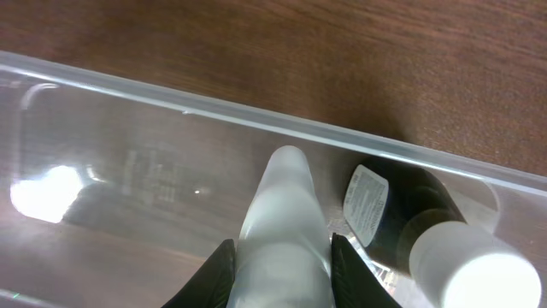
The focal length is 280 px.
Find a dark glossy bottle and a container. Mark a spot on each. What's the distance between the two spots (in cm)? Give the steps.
Dark glossy bottle: at (397, 202), depth ≈ 12.1 cm
Container: at (133, 157), depth ≈ 20.3 cm
Offset across the image ≈ 15.7 cm
Depth offset = 20.3 − 12.1 = 8.2 cm
Distance = √(offset across the image² + depth offset²) = √(15.7² + 8.2²) = 17.7 cm
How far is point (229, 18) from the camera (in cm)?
18.2
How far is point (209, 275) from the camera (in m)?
0.068
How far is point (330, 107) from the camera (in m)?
0.187
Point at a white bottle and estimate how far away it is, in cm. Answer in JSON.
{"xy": [284, 243], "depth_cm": 8.7}
